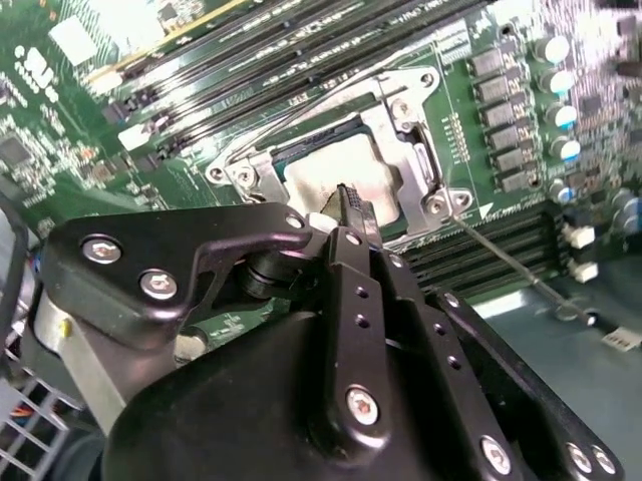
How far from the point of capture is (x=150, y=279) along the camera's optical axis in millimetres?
73

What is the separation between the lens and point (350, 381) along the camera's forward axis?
0.068 m

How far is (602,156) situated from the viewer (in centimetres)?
17.1

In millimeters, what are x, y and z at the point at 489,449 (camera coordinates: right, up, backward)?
(29, -36, -67)

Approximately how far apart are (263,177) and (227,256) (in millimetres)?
78

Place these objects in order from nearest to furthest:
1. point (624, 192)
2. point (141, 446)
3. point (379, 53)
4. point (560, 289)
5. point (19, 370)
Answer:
1. point (141, 446)
2. point (379, 53)
3. point (624, 192)
4. point (560, 289)
5. point (19, 370)

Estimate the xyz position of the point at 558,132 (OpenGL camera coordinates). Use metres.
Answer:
(0.100, 0.044, -0.165)

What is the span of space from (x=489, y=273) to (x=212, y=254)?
0.154m

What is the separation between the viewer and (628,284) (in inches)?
7.28

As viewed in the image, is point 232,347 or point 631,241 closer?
point 232,347

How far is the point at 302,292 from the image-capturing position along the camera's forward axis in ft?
0.383

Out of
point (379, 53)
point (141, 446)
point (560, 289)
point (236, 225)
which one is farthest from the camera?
point (560, 289)

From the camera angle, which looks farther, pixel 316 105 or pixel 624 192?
pixel 624 192

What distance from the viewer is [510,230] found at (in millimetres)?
186

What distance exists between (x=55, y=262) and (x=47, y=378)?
1.26 inches

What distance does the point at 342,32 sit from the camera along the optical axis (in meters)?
0.144

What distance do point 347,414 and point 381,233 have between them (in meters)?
0.130

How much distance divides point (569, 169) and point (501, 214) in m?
0.034

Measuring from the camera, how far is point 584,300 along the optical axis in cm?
18.8

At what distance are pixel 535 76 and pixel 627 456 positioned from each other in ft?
0.464

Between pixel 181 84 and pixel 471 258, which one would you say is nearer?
pixel 181 84

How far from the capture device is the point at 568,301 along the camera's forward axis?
19.0cm

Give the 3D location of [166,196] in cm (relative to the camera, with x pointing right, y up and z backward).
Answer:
(-7.0, 1.8, -18.0)
